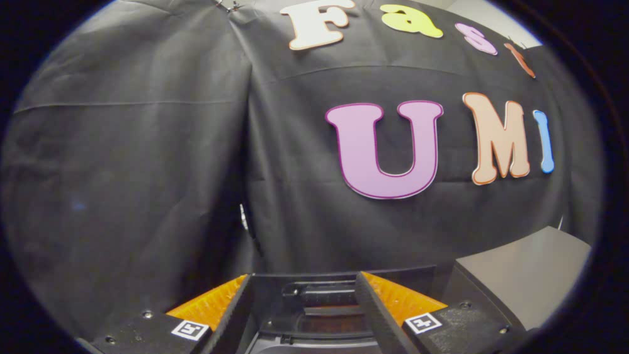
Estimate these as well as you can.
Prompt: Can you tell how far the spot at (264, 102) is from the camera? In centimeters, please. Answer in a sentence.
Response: The spot at (264, 102) has a depth from the camera of 52.2 cm.

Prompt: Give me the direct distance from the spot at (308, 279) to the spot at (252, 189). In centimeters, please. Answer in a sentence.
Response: The vector from the spot at (308, 279) to the spot at (252, 189) has a length of 28.8 cm.

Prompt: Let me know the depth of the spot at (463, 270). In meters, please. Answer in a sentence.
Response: From where the picture was taken, the spot at (463, 270) is about 0.239 m away.

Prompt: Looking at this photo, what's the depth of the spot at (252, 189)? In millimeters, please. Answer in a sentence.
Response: From the lens, the spot at (252, 189) is about 486 mm away.

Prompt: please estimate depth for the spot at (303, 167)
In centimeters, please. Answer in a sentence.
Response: The estimated depth of the spot at (303, 167) from the camera is 55.0 cm.

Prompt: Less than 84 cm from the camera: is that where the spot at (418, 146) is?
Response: Yes.

